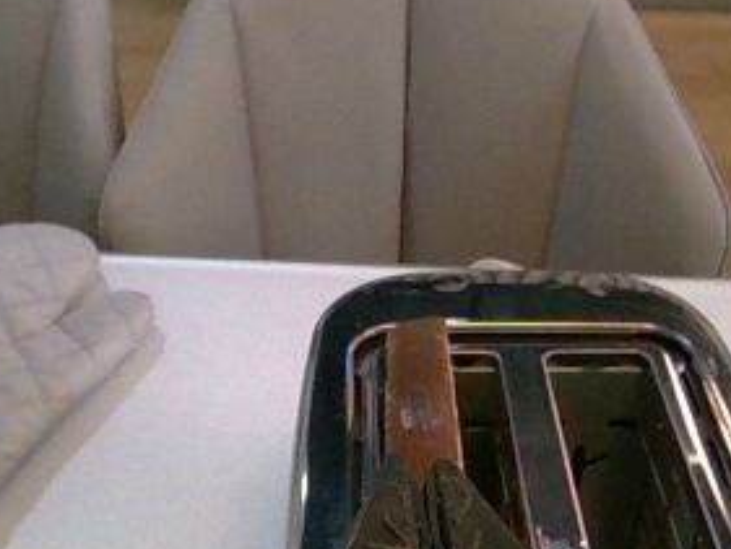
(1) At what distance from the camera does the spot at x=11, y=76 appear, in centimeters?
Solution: 91.5 centimeters or so.
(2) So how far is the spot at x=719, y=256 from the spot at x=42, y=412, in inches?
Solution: roughly 20.6 inches
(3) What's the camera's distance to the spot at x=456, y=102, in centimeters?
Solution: Approximately 88.5 centimeters.
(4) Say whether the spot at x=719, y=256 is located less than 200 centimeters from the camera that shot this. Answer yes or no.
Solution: Yes
